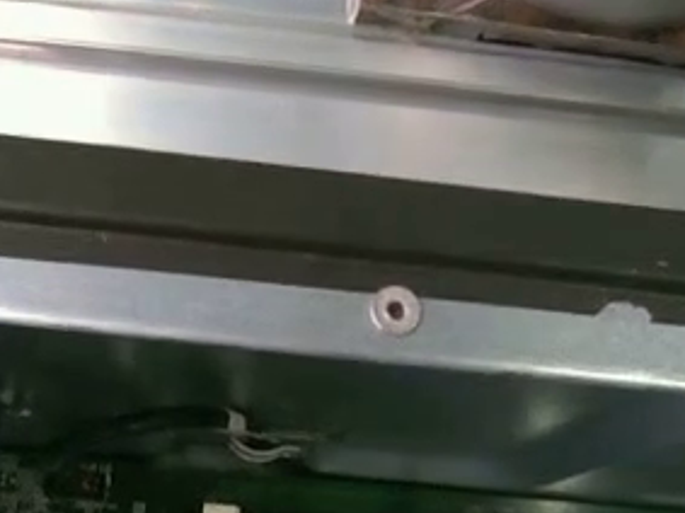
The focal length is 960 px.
**What's the z-distance of pixel [257, 451] from the camera?**
216 mm

**Where along the depth axis is pixel [252, 339], counting from the camera?**
92 mm

**how far pixel [257, 451] from pixel [354, 30]**
144 mm

**Say which is nearer to the lens: pixel [509, 277] or pixel [642, 473].**
pixel [509, 277]

**Depth order question: does pixel [8, 286] come after pixel [296, 105] going away from the camera? Return a boolean.**
false

**distance from camera to pixel [354, 30]?**
301 mm

